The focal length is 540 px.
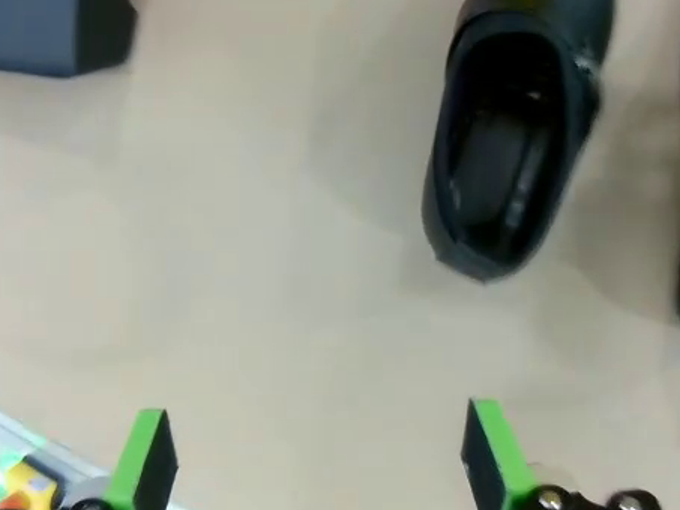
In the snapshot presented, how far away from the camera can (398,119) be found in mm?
335

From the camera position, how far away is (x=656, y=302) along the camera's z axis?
311 mm

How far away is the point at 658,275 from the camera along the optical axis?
30.8 centimetres

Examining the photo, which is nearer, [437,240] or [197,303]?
[437,240]

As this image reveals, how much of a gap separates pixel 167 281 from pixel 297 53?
0.19m

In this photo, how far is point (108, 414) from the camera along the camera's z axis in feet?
1.44

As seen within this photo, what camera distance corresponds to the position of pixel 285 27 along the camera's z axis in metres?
0.34

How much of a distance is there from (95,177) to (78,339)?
0.473ft

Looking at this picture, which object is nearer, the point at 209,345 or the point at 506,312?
the point at 506,312

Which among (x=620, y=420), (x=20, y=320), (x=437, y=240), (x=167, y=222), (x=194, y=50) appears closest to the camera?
(x=437, y=240)

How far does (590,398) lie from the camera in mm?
332

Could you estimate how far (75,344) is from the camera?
1.430 ft

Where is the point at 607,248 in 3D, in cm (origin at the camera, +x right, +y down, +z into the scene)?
(16.8, -0.5, 31.5)

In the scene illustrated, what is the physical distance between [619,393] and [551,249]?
111 mm

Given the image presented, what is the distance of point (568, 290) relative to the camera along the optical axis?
1.069ft

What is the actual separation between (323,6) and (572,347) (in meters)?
0.28

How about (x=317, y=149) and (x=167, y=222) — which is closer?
(x=317, y=149)

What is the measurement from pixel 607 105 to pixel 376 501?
12.70 inches

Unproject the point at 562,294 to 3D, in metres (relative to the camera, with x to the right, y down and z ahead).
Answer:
(0.141, 0.025, 0.327)

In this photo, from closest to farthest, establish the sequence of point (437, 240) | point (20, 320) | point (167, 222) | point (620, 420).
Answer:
point (437, 240)
point (620, 420)
point (167, 222)
point (20, 320)

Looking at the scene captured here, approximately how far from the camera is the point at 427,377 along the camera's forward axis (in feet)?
1.18

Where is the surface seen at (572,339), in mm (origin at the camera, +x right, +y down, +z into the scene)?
(151, 54, 330)

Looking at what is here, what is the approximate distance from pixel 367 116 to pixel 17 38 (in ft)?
0.84
